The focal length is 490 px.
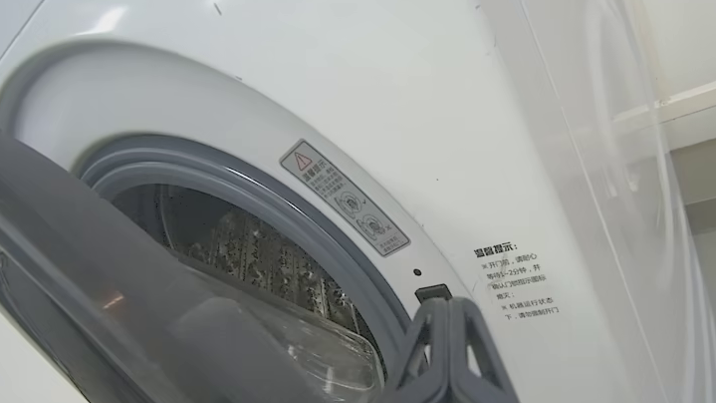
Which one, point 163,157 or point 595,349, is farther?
point 163,157

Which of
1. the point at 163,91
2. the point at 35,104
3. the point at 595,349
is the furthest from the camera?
the point at 35,104

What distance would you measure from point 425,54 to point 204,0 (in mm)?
103

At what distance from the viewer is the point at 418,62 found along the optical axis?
0.189 m

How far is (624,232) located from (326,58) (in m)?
0.193

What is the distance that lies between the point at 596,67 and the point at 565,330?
0.562 feet

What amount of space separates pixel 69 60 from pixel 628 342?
1.149ft

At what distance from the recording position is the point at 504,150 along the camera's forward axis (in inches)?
7.43

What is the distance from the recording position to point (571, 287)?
20.6cm

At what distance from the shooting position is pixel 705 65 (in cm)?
77.1

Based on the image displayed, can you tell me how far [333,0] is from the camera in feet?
0.637

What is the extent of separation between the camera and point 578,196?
21.1 centimetres

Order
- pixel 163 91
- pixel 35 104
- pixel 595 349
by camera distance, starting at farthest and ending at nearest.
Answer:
pixel 35 104
pixel 163 91
pixel 595 349

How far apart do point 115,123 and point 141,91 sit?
0.138ft

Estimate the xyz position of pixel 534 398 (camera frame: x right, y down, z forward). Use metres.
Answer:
(0.096, 0.108, 0.251)

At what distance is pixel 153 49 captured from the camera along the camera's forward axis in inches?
10.20

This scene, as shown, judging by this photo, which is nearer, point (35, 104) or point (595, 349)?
point (595, 349)

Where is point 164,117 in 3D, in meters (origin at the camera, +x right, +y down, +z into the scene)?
(-0.108, -0.047, 0.298)

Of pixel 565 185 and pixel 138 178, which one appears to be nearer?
pixel 565 185

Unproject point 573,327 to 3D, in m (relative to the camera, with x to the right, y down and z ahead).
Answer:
(0.101, 0.060, 0.216)

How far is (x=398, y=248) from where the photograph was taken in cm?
26.5

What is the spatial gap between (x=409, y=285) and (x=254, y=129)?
119 millimetres

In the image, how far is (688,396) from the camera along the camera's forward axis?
33.2 cm
